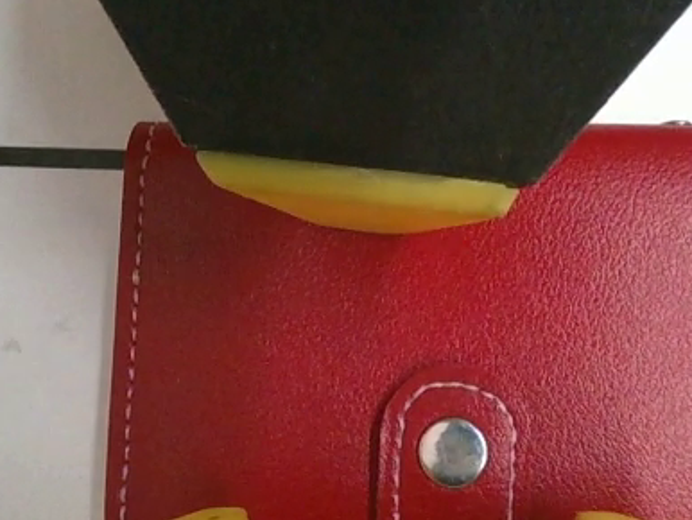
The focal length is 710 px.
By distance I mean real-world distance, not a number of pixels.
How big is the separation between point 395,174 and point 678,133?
6.2 cm

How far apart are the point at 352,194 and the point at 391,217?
0.013 m

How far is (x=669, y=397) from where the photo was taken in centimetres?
10.4

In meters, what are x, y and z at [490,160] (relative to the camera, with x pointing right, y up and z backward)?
(0.014, 0.010, -0.070)

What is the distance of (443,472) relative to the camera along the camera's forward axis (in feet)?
0.337

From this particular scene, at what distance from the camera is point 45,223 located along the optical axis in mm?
137

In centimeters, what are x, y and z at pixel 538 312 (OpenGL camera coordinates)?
(3.0, -0.8, -10.7)

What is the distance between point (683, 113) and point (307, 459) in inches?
3.60

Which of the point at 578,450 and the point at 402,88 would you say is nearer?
the point at 402,88

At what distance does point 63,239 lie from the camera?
0.446ft

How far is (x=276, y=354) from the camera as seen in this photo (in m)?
0.110

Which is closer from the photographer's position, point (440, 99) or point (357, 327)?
point (440, 99)

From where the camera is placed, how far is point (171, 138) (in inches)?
4.63

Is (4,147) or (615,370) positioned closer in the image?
(615,370)

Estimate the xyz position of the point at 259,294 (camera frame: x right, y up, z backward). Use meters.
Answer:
(-0.013, -0.005, -0.112)

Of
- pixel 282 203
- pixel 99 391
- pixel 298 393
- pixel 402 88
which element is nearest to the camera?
pixel 402 88

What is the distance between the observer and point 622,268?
107mm

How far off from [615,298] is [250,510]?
6.5 cm

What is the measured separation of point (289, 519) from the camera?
0.349ft

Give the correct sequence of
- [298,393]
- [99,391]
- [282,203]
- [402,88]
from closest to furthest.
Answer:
[402,88], [282,203], [298,393], [99,391]

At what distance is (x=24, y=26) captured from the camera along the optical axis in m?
0.145

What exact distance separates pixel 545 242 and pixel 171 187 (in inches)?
2.35

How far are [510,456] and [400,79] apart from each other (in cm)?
6.4
